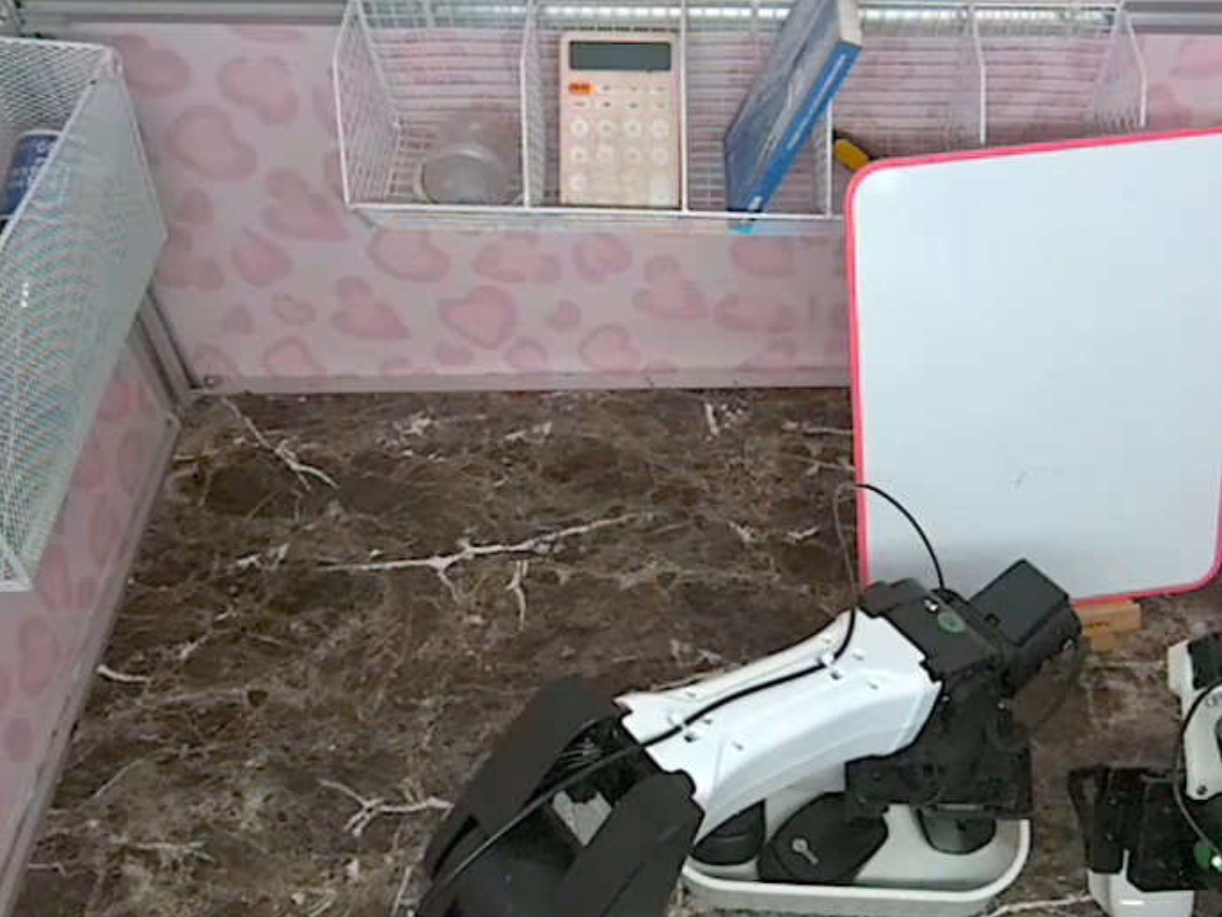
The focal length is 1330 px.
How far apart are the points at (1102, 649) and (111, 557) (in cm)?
85.1
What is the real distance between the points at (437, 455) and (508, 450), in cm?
6.2
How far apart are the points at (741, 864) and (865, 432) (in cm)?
31.3
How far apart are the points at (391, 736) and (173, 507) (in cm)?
31.9
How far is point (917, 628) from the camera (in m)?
0.710
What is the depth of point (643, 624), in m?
1.063
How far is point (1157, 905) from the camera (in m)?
0.901
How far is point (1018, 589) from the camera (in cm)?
78.1
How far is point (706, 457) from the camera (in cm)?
118.0
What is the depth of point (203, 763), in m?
0.993
